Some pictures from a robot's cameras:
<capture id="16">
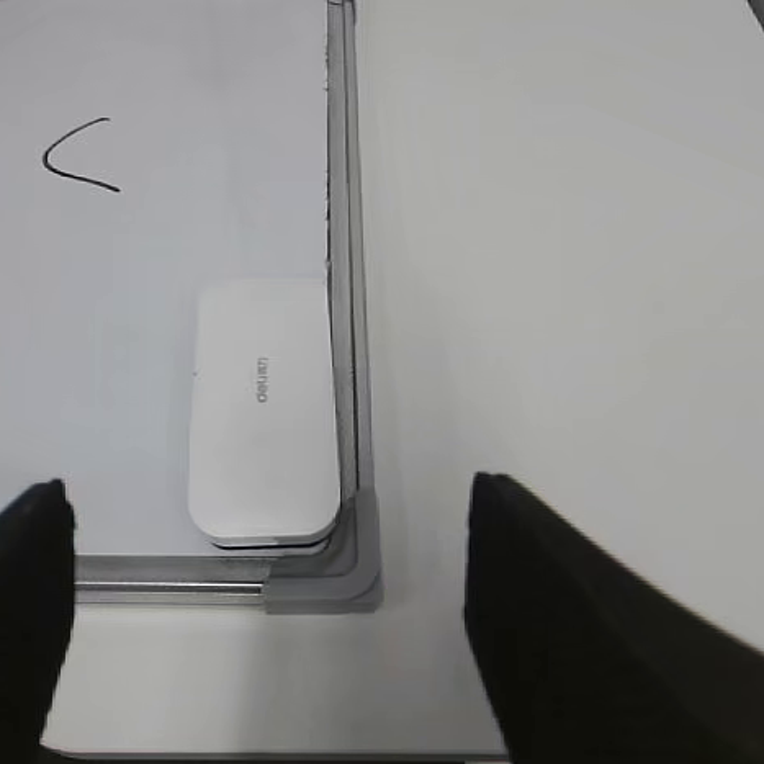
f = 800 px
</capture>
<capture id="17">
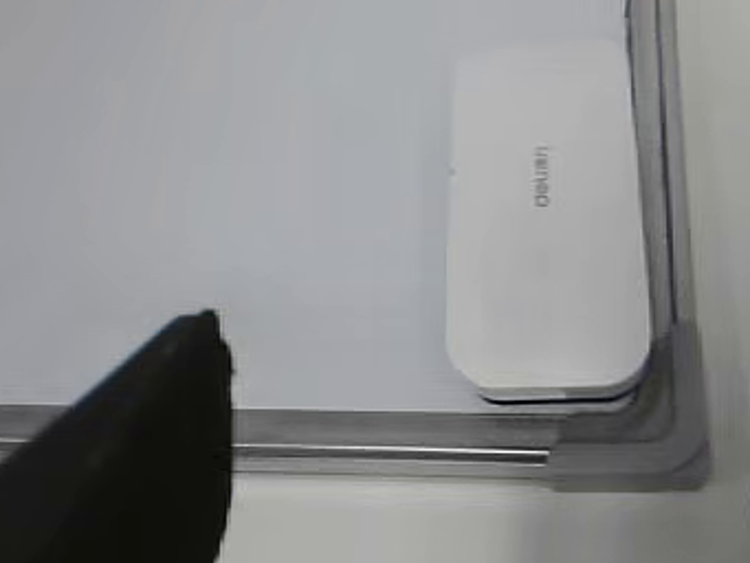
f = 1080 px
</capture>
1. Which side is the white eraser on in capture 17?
right
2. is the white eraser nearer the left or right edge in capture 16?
left
